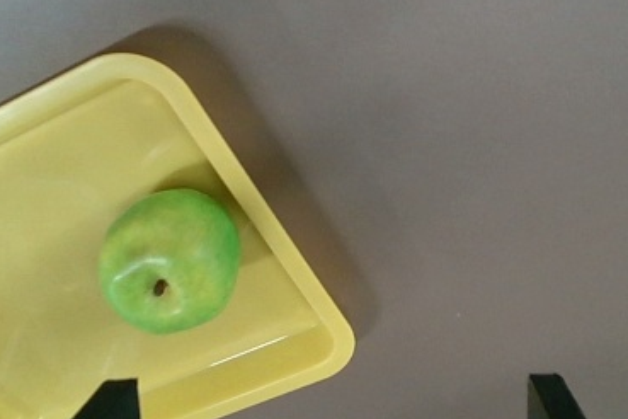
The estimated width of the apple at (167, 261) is 77 mm.
